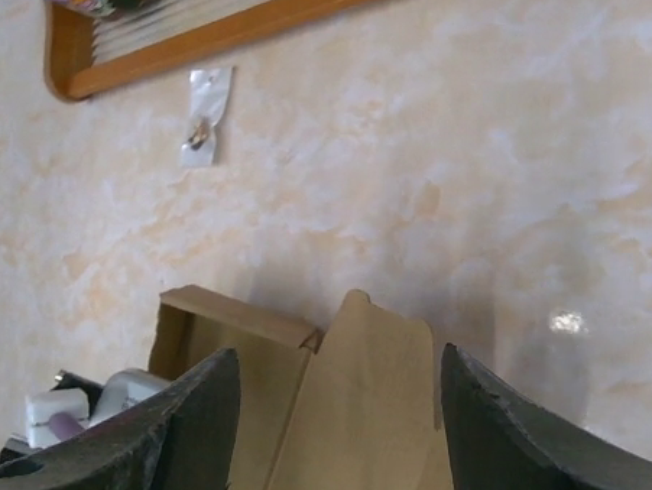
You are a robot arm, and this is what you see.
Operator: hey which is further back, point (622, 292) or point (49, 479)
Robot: point (622, 292)
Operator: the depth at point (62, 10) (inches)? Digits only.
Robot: 20.5
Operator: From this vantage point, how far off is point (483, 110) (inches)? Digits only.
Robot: 12.8
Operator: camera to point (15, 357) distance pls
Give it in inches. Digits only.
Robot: 22.5
